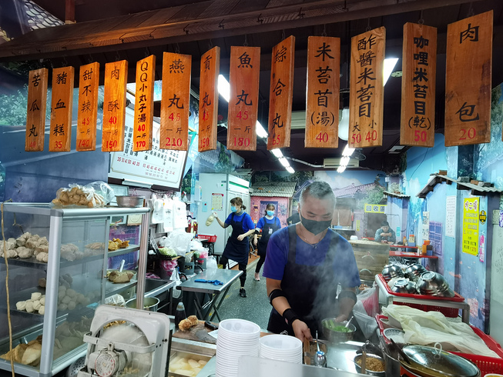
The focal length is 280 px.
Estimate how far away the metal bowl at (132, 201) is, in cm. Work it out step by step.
Edges: (116, 200), (144, 201)
Real size ~ 33.7 cm
Size in the image = sqrt((144 - 116)**2 + (201 - 200)**2) = 28 px
Distance = focal length * real size / size in the image = 280 * 33.7 / 28 = 337.0 cm
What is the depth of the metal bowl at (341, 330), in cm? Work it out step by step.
Edges: (322, 330), (355, 330)
Real size ~ 26.9 cm
Size in the image = 355 - 322 = 33 px
Distance = focal length * real size / size in the image = 280 * 26.9 / 33 = 228.2 cm
